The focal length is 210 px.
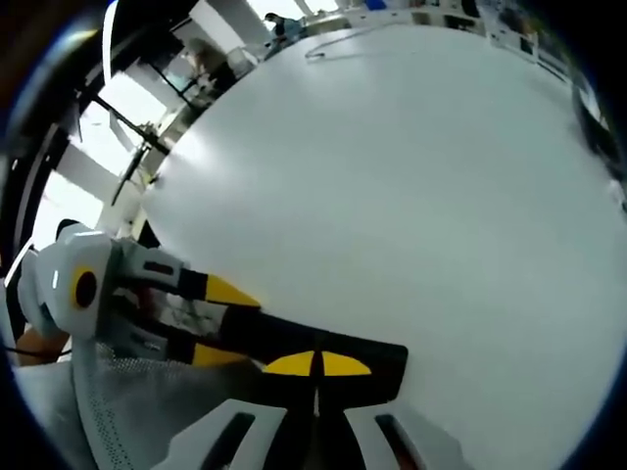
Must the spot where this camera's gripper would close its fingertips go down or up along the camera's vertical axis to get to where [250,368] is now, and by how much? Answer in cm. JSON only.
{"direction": "down", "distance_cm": 4.1}

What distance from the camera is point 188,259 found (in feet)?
0.781

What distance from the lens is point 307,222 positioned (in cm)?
17.8

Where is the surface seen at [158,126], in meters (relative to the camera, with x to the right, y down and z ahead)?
(-2.186, -1.762, 1.852)

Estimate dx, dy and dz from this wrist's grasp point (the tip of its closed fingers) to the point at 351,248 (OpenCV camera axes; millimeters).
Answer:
(16, -59, 26)

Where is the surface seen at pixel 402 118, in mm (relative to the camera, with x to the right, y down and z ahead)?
(97, -149, 181)

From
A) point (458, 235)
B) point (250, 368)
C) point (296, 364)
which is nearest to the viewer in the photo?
point (296, 364)

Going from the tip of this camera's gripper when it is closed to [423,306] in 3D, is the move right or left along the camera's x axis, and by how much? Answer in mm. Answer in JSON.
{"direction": "right", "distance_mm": 59}

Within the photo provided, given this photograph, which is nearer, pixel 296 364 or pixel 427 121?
pixel 296 364

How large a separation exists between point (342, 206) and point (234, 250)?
11.7 cm

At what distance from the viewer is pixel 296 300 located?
15.6 centimetres

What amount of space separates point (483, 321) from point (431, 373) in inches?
1.87

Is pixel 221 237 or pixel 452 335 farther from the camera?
pixel 221 237

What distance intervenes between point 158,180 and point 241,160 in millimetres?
450

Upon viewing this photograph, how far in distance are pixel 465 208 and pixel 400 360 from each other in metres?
0.119

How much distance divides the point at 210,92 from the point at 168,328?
244.9 centimetres

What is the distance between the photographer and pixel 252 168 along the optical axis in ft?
0.813

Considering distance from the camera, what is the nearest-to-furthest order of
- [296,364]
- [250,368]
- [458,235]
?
[296,364], [458,235], [250,368]

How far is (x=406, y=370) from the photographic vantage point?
10.7 centimetres

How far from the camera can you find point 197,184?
0.309 meters

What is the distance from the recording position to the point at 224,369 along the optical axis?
156 millimetres

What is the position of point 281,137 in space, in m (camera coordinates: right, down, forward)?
(-0.046, -0.159, 0.251)

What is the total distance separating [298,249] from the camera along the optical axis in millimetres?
172

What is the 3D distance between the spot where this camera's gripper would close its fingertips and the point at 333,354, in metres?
0.029

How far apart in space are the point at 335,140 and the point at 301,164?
47 millimetres

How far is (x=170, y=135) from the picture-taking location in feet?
4.766

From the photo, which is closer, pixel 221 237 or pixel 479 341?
pixel 479 341
